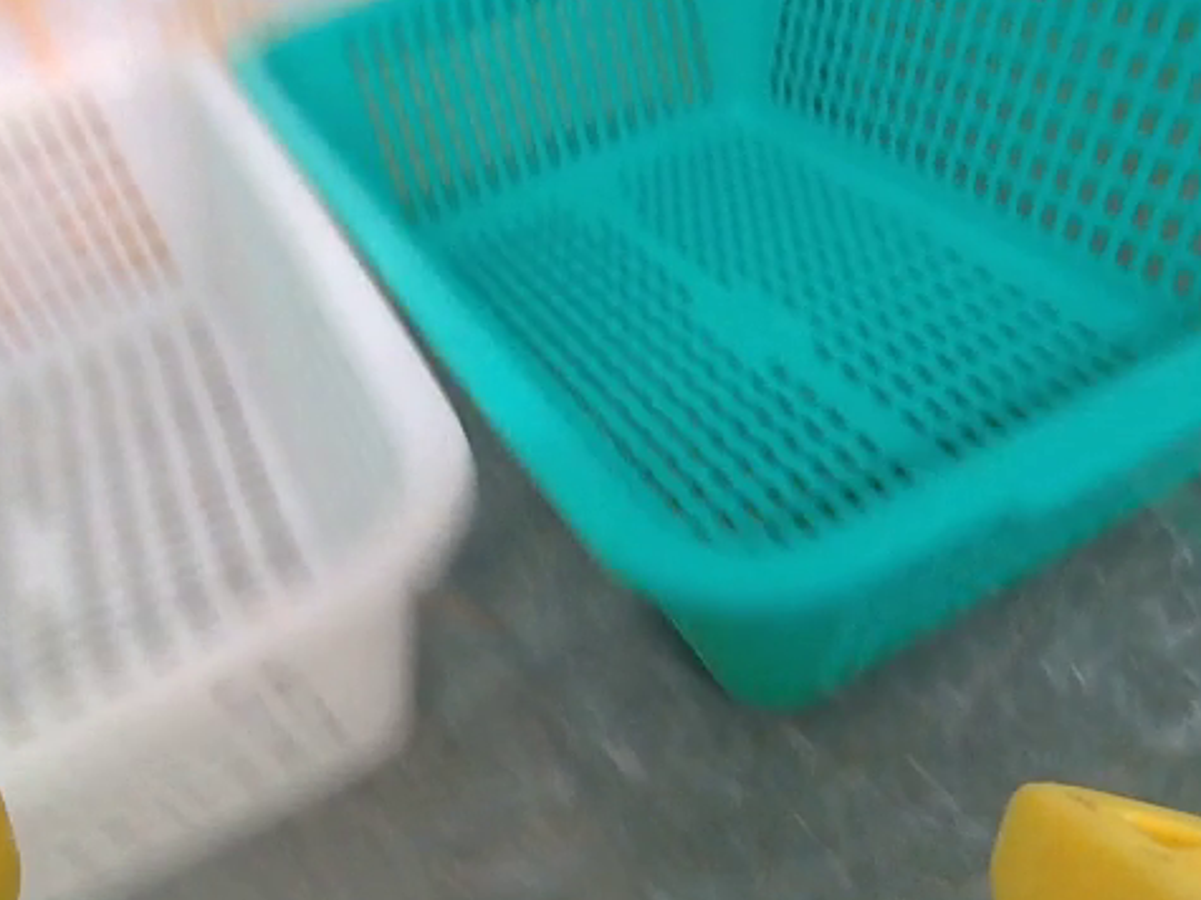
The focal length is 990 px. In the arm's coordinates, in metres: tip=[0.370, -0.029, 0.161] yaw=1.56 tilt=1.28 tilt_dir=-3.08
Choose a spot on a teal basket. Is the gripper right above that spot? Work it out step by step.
Teal basket: at (840, 221)
Where the gripper would land: below the image
Offset right in the image ~ 0.109 m
Offset up in the image ~ 0.318 m
Image right, in the arm's axes = (cos(yaw), sin(yaw)) = (cos(1.56), sin(1.56)) = (0.011, 1.000)
Image up, in the arm's axes = (-sin(yaw), cos(yaw)) = (-1.000, 0.011)
Move = offset right * image right + offset up * image up = 0.109 * (0.011, 1.000) + 0.318 * (-1.000, 0.011) = (-0.317, 0.112) m
Goal = tip + move = (0.370, -0.029) + (-0.317, 0.112) = (0.053, 0.083) m
Distance to move = sqrt((-0.317)**2 + 0.112**2) = 0.336 m
Lined up (within 0.02 m)? 0.336 >= 0.02, so no
